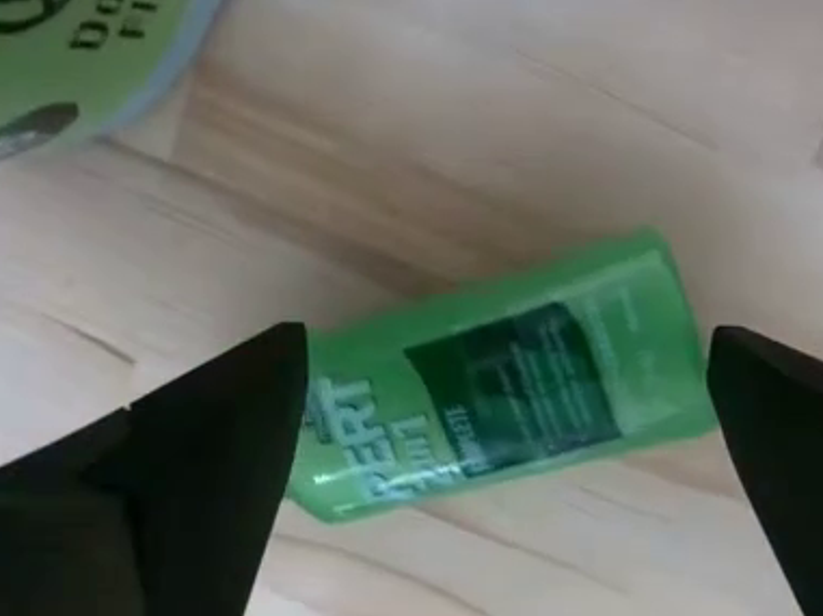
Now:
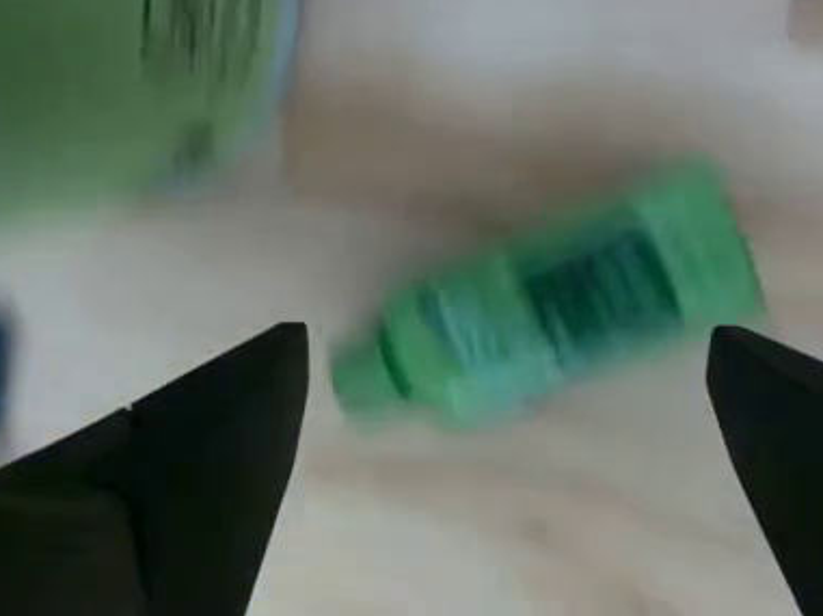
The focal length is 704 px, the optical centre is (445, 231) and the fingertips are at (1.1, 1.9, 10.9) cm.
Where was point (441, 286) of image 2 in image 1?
[321, 361]
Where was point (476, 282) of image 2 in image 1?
[374, 345]
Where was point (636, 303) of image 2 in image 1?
[560, 408]
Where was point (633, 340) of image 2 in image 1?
[553, 448]
